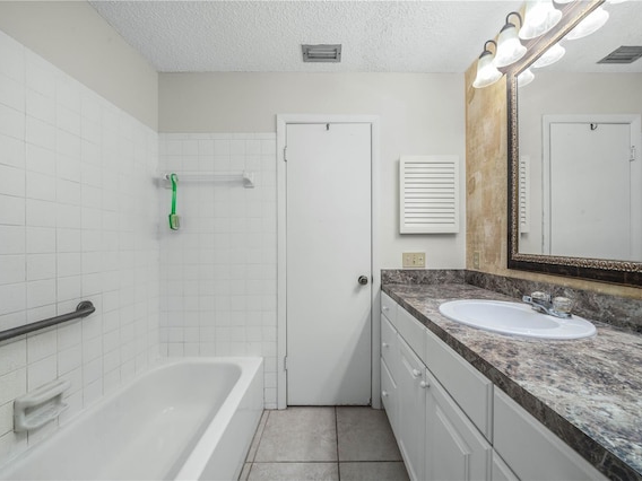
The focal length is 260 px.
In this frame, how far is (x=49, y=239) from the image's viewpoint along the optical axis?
112 cm

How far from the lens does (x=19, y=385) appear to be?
3.31 ft

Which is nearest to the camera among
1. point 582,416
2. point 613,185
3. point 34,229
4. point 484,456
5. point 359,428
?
point 582,416

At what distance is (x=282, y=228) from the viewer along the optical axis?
177 cm

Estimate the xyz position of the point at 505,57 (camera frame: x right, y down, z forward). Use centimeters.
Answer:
(89, -88, 119)

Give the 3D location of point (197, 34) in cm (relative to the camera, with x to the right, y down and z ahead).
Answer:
(-69, -117, 149)

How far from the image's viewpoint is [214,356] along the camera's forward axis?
1796 millimetres

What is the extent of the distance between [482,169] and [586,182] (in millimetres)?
644

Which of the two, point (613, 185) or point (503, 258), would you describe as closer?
point (613, 185)

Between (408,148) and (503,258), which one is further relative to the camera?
(408,148)

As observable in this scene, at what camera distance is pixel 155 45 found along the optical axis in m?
1.59

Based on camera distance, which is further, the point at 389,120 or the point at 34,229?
the point at 389,120

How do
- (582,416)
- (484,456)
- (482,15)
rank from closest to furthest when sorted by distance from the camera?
1. (582,416)
2. (484,456)
3. (482,15)

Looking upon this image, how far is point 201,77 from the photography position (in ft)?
5.93

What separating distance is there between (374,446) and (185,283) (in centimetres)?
154

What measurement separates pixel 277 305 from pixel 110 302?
909 mm

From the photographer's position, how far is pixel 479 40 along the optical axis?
1.45 meters

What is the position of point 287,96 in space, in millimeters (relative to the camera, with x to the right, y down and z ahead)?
(-220, -997, 1789)

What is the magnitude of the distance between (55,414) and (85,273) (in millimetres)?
584

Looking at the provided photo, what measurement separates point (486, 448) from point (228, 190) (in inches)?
70.3

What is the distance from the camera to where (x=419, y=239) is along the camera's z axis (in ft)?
5.79

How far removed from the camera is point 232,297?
179cm

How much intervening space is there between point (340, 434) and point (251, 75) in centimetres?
238
